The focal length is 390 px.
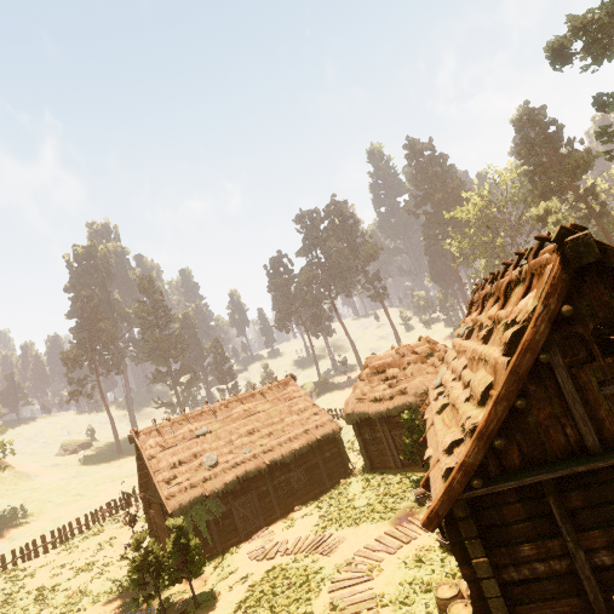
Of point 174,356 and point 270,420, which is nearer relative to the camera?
point 270,420

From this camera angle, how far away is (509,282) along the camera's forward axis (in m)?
10.8

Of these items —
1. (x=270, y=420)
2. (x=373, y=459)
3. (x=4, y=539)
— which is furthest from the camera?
(x=4, y=539)

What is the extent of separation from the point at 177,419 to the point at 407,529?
54.4 feet

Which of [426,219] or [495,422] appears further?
[426,219]

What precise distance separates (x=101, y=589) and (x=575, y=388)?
26.5 meters

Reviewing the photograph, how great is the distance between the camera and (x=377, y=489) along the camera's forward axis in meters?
20.3

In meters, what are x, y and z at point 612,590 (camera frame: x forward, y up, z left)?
(7.34, -5.28, -5.67)

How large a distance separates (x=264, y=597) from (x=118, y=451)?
6157 centimetres

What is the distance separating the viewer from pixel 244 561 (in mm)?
18944

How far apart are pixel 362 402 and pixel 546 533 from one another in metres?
15.8

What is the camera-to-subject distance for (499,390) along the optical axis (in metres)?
7.83

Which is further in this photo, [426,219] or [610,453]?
[426,219]

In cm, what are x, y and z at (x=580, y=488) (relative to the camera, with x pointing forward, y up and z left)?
(756, -350, -524)

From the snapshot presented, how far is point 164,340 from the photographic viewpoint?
244 feet

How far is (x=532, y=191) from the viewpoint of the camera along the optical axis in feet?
154

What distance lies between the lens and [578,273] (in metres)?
8.05

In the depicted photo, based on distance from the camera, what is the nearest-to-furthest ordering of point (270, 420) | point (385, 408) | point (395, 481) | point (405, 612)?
point (405, 612) < point (395, 481) < point (385, 408) < point (270, 420)

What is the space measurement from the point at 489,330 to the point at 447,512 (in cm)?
569

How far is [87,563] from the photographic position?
25542mm

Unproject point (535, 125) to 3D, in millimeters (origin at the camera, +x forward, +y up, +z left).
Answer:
(47598, 21984, -27690)

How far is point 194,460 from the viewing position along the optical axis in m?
23.5

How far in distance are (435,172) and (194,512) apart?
7568cm
